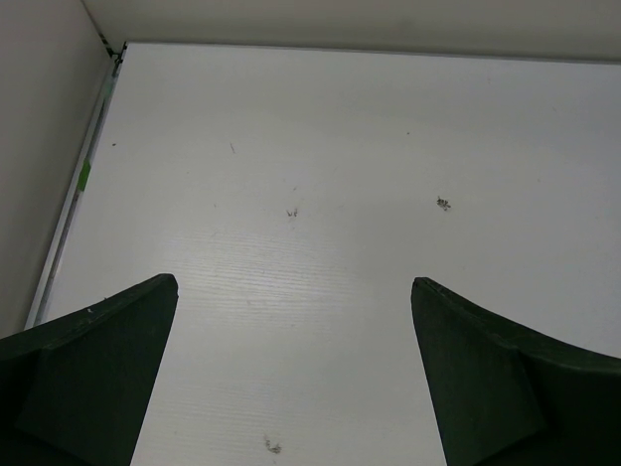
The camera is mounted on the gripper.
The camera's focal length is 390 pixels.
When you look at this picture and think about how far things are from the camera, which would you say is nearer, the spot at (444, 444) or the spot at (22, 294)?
the spot at (444, 444)
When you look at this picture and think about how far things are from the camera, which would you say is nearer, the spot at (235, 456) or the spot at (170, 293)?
the spot at (170, 293)
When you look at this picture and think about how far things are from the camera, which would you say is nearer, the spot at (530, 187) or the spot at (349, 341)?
the spot at (349, 341)
